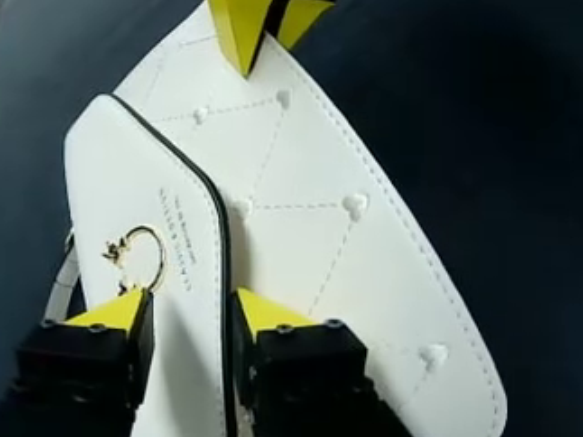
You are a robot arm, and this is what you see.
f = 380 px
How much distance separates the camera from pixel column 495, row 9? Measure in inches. 7.0 inches
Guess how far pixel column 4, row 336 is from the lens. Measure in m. 0.225 metres
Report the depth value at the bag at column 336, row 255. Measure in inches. 4.5 inches
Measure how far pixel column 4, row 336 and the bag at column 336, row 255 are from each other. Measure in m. 0.267 metres
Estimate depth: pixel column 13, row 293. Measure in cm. 23.6 centimetres
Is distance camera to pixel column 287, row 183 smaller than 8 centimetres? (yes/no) no
